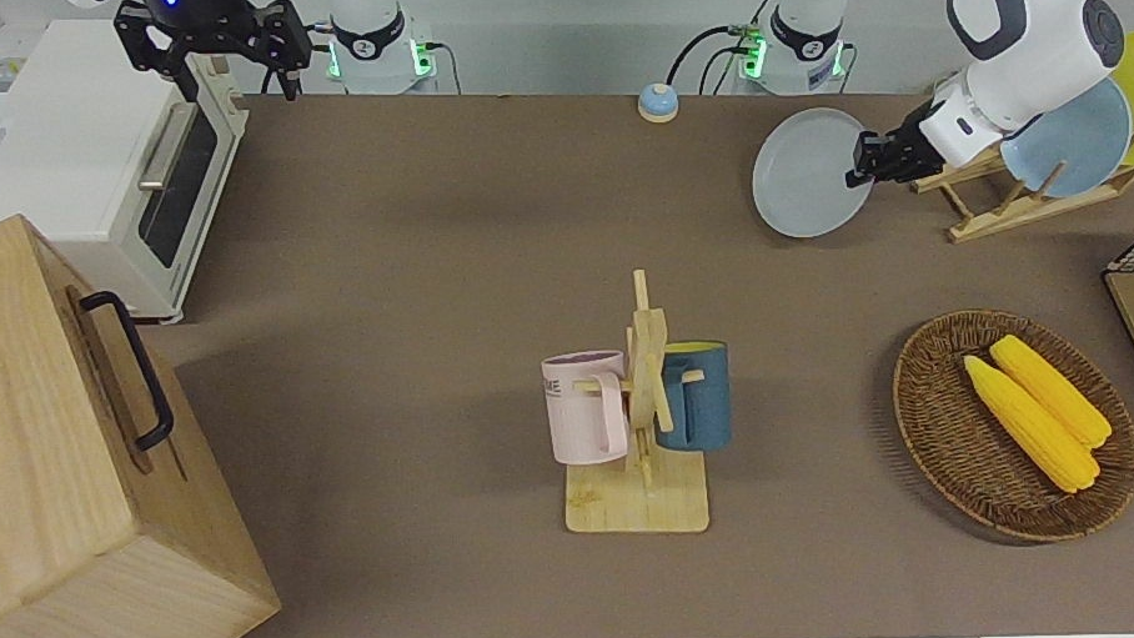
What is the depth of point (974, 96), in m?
0.838
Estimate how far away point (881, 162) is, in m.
0.989
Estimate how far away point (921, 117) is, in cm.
91.2
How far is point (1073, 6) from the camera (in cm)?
75.5
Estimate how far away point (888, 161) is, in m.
0.971
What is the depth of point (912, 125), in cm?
92.3
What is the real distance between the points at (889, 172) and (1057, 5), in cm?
29.2
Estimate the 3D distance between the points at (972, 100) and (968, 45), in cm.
6.0
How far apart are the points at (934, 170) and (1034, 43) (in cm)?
24.4
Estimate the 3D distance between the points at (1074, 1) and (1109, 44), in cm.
5.4
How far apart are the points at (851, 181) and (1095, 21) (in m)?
0.351
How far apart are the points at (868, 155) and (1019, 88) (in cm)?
20.0
